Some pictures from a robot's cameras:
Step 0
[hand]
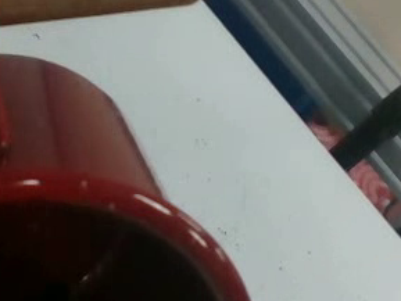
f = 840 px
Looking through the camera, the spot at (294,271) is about 57.0 centimetres away.
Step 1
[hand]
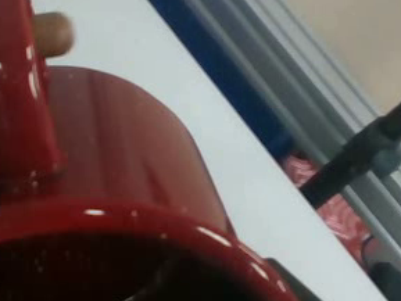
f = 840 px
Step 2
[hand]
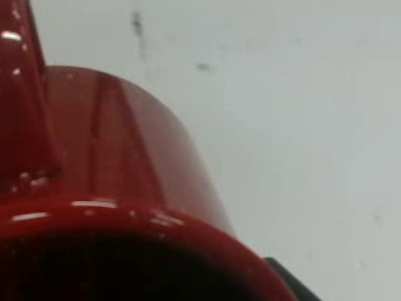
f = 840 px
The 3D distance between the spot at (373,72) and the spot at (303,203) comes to 9.7 centimetres.
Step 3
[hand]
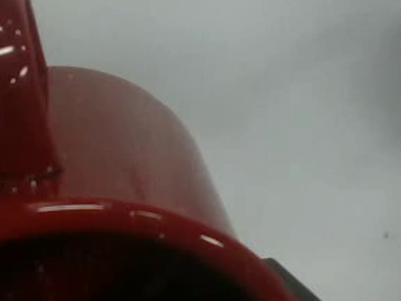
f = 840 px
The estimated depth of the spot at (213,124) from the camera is 30.1 centimetres.
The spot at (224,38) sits 29.7 centimetres from the camera.
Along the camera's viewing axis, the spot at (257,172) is 30.1 centimetres out.
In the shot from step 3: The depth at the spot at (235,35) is 29.7 centimetres.
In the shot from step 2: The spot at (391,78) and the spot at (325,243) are 11.5 centimetres apart.
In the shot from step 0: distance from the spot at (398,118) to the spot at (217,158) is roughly 17.2 centimetres
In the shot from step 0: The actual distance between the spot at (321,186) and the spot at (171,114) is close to 12.7 centimetres.
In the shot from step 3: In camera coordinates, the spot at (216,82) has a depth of 29.9 centimetres.
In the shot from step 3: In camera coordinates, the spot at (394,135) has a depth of 29.5 centimetres.
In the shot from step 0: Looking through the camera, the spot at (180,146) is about 58.0 centimetres away.
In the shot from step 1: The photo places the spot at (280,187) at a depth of 65.5 centimetres.
